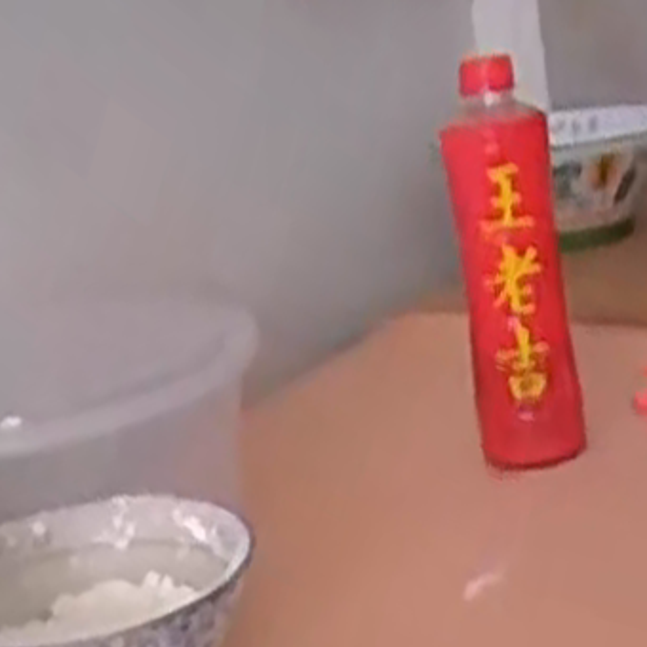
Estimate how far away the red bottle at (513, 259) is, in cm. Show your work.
Edge pixels: (484, 53), (535, 468)
Actual size ≈ 23.8 cm
Size in pixels = sqrt((535 - 484)^2 + (468 - 53)^2) = 418 px
Focal length ≈ 1500 px
Distance from the camera = focal length * actual size / size in pixels = 1500 * 23.8 / 418 = 85.4 cm
